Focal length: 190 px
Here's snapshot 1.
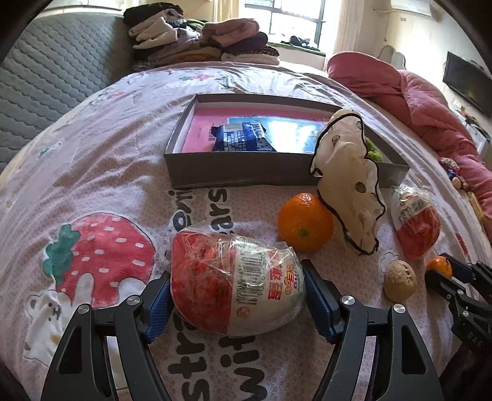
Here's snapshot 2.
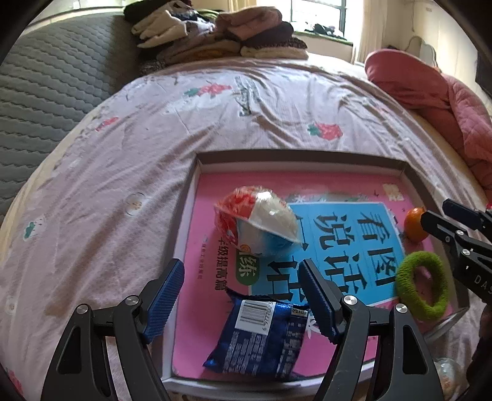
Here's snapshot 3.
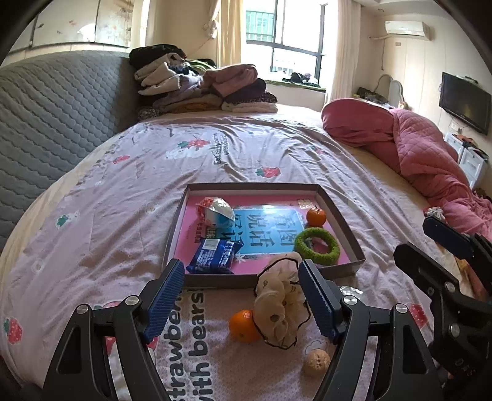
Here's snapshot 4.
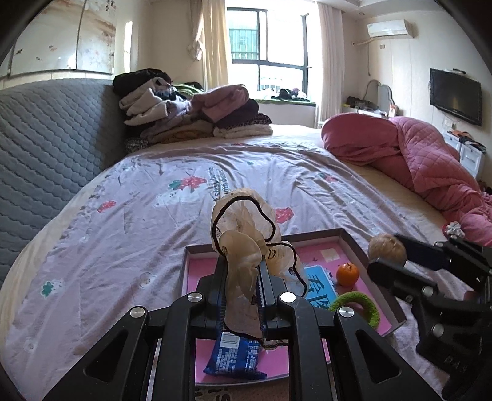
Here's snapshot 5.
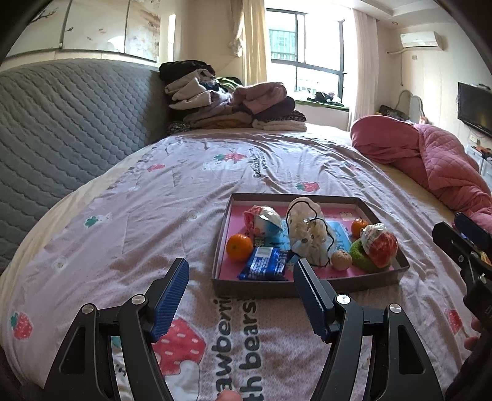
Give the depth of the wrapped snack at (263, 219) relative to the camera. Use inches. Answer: 11.5
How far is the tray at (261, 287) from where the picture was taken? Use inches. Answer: 8.3
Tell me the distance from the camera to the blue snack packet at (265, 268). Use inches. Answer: 9.1
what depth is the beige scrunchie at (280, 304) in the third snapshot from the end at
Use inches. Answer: 6.5
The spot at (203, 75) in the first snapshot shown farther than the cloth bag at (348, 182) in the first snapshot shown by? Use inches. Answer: 16.1
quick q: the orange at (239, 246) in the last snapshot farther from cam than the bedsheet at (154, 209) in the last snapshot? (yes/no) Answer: no
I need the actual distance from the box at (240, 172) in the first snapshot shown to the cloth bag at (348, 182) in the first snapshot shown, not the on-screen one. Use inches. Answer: 3.7
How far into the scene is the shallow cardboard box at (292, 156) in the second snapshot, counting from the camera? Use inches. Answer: 8.2
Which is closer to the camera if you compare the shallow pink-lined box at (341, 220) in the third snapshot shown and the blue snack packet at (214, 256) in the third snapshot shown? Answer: blue snack packet
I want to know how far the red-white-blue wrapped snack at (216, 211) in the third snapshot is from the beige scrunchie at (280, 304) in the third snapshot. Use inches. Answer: 7.0
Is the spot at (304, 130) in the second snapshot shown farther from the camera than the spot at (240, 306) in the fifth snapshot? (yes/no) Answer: yes
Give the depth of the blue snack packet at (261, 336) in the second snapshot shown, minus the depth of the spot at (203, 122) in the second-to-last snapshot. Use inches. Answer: -39.5
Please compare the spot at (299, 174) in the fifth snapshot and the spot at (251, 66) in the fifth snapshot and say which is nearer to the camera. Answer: spot at (299, 174) in the fifth snapshot
